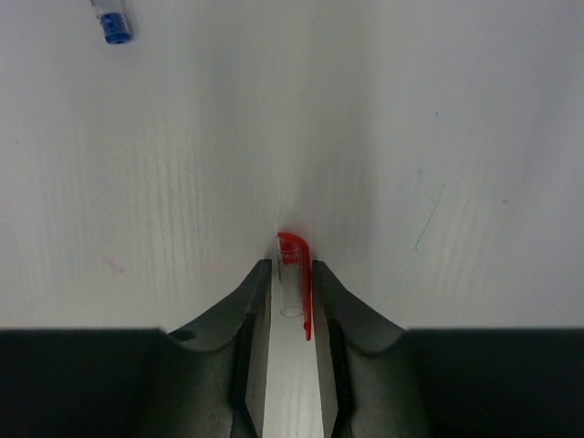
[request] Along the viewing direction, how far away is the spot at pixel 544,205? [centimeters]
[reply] Around 14 cm.
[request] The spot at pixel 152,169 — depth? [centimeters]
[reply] Around 14 cm.
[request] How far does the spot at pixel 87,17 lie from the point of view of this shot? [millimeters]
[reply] Around 125 mm.
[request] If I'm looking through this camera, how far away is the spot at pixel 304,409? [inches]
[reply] Around 7 in.
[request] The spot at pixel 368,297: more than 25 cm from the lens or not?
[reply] No.
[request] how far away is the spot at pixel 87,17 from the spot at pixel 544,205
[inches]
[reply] Around 7 in.
